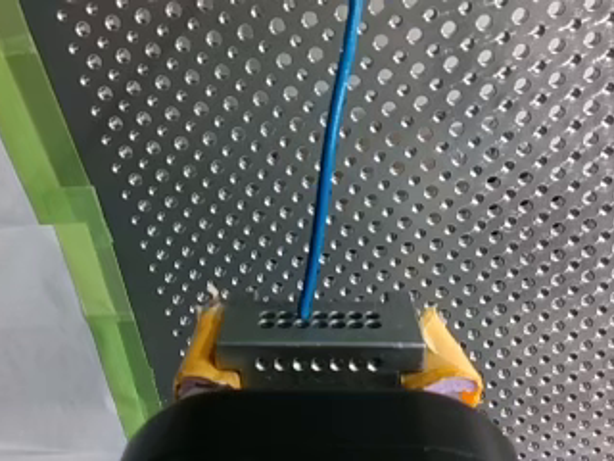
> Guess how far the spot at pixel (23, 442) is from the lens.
21.6 inches
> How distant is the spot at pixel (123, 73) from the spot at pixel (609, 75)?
11.7 inches
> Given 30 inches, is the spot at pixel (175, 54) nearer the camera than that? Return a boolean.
True
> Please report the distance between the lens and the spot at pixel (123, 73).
14.7 inches
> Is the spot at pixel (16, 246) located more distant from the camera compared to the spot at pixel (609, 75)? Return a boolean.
True
